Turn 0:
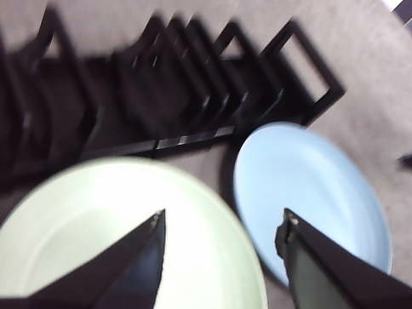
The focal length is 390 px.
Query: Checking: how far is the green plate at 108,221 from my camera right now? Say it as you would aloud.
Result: thirty-two centimetres
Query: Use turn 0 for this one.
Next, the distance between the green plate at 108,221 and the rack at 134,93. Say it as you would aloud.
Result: thirteen centimetres
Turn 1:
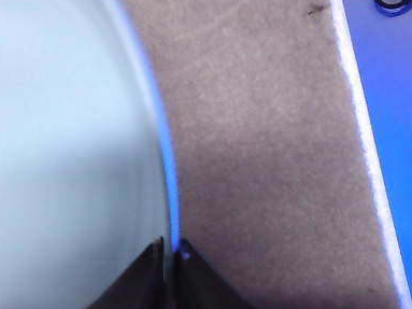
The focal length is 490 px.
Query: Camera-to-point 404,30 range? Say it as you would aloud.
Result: ninety-three centimetres
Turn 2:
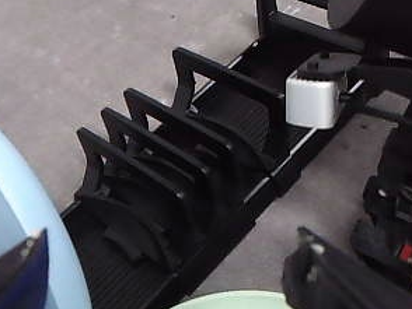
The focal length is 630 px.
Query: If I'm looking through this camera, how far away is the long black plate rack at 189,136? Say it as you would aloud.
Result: forty-two centimetres
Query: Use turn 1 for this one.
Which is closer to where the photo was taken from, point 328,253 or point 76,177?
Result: point 76,177
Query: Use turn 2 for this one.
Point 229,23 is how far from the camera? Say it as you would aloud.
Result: sixty centimetres
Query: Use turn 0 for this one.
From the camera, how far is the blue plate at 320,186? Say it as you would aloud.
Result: forty-five centimetres
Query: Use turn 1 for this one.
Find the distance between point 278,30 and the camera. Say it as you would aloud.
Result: twenty-four centimetres
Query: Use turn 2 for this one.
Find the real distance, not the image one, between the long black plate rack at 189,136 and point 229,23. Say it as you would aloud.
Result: twenty-two centimetres
